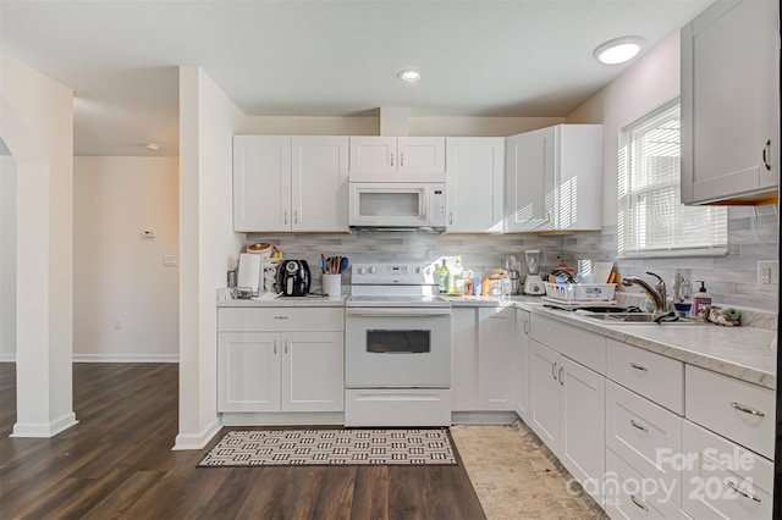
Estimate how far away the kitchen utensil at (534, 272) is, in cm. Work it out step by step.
Edges: (531, 249), (535, 296)
Physical size ≈ 38.7 cm
Size in pixels = sqrt((535 - 531)^2 + (296 - 249)^2) = 47 px
Focal length ≈ 420 px
Distance from the camera = focal length * physical size / size in pixels = 420 * 38.7 / 47 = 345.8 cm
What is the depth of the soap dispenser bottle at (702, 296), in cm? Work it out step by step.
Edges: (702, 280), (700, 316)
Physical size ≈ 17.0 cm
Size in pixels = sqrt((702 - 700)^2 + (316 - 280)^2) = 36 px
Distance from the camera = focal length * physical size / size in pixels = 420 * 17.0 / 36 = 198.3 cm
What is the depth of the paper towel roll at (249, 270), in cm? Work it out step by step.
Edges: (258, 254), (253, 293)
Physical size ≈ 30.0 cm
Size in pixels = sqrt((258 - 253)^2 + (293 - 254)^2) = 39 px
Distance from the camera = focal length * physical size / size in pixels = 420 * 30.0 / 39 = 323.1 cm
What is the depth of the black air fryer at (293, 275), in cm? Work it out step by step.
Edges: (293, 259), (293, 296)
Physical size ≈ 30.0 cm
Size in pixels = 296 - 259 = 37 px
Distance from the camera = focal length * physical size / size in pixels = 420 * 30.0 / 37 = 340.5 cm
